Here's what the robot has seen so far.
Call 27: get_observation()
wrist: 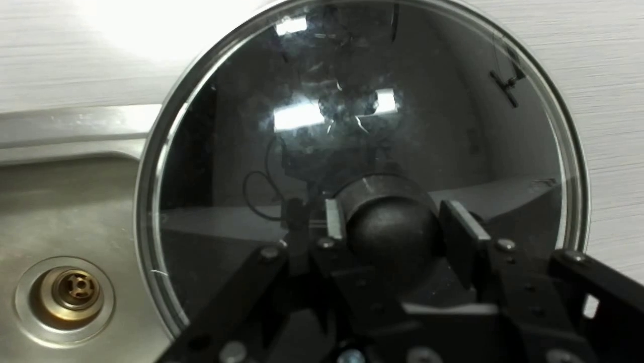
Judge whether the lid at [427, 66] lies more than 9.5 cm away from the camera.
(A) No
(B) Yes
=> (B)
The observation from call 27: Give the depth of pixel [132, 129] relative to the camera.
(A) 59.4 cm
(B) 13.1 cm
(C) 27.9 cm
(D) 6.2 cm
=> (C)
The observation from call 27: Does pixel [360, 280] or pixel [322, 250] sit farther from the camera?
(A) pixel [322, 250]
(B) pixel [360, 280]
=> (A)
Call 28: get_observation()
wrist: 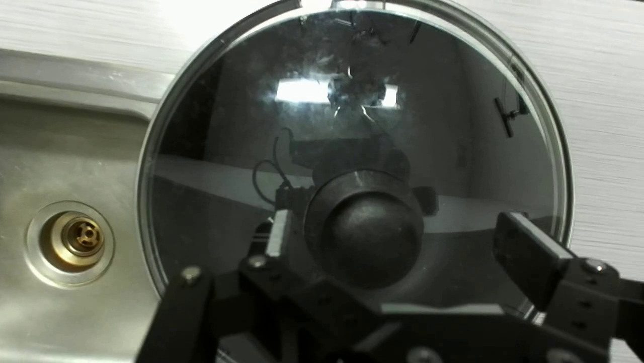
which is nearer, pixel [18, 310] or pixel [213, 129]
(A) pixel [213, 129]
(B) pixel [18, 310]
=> (A)
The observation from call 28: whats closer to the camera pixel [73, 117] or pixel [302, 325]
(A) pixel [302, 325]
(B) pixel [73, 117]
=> (A)
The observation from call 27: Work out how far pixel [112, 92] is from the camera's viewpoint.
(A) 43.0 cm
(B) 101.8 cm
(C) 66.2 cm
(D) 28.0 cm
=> (D)
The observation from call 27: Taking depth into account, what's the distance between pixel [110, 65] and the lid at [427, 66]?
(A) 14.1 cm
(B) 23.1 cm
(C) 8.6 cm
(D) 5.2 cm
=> (B)
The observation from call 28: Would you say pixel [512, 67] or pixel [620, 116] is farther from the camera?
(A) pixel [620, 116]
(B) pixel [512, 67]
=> (A)
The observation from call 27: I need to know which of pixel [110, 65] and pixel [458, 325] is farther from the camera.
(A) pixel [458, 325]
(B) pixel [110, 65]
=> (B)
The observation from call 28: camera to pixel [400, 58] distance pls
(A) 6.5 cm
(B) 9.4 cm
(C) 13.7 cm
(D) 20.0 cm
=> (D)
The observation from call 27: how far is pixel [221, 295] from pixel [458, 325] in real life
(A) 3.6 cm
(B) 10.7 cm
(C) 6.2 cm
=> (C)
